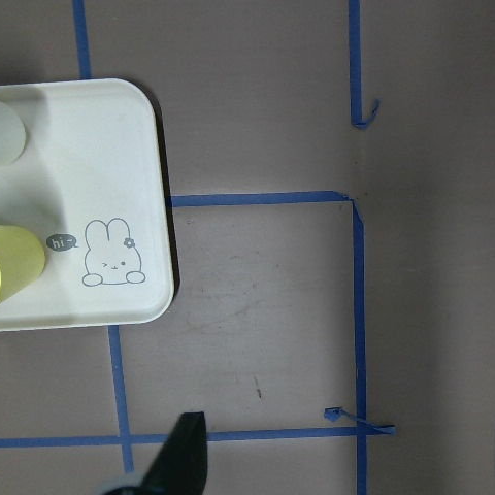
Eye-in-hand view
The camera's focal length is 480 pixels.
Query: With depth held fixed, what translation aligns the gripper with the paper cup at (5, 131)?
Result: Left 277 mm, up 129 mm
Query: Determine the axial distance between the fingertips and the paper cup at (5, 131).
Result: 253 mm
